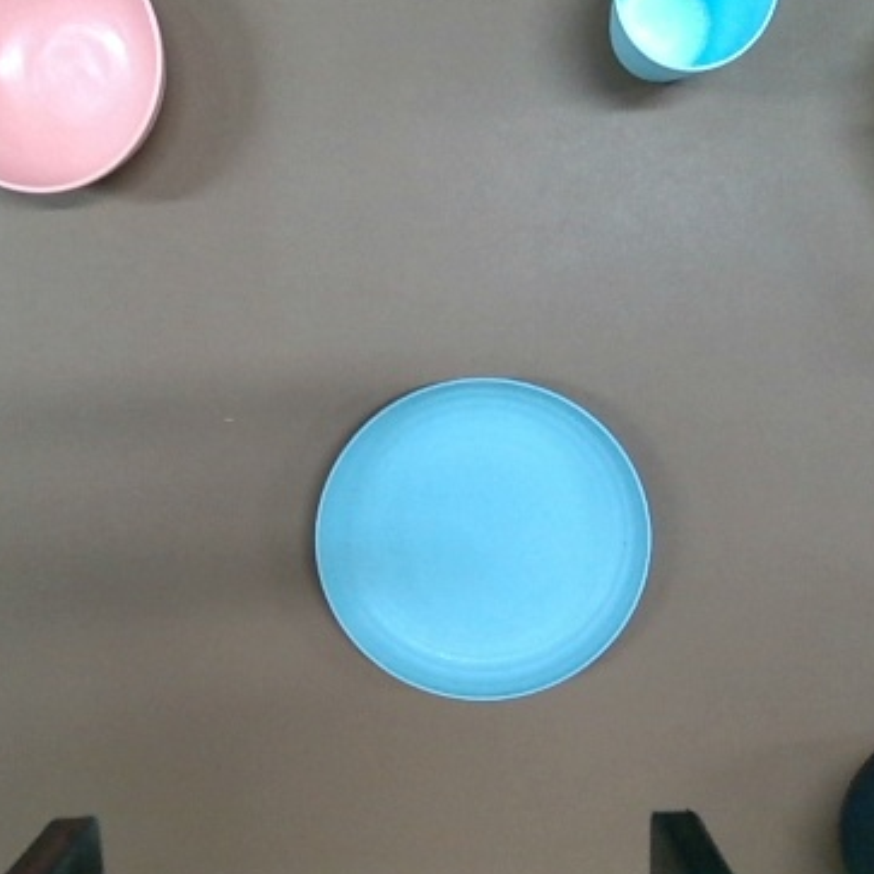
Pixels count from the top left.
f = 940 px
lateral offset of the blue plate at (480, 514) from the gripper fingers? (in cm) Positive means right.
4
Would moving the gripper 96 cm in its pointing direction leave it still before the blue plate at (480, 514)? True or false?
false
